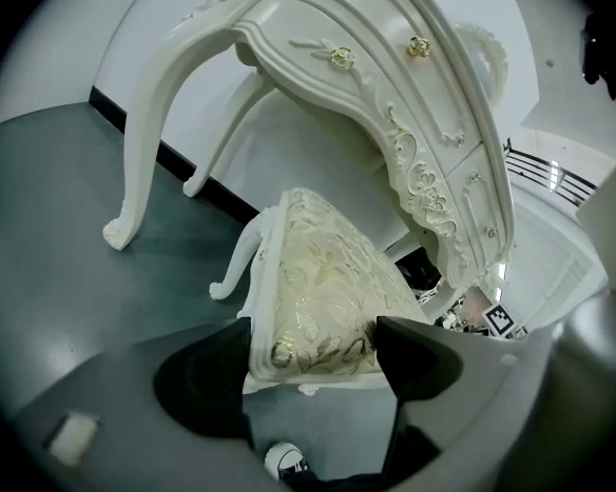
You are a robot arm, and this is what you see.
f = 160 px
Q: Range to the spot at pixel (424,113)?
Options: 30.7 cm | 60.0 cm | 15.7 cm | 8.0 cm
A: 15.7 cm
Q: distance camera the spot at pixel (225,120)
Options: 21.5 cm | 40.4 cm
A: 40.4 cm
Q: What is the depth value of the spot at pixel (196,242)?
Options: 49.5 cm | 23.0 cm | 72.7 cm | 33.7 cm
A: 49.5 cm
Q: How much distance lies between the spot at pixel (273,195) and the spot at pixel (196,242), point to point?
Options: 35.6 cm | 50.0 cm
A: 35.6 cm
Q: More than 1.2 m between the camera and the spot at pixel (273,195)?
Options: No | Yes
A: No
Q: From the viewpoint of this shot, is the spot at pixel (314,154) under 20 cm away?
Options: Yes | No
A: No
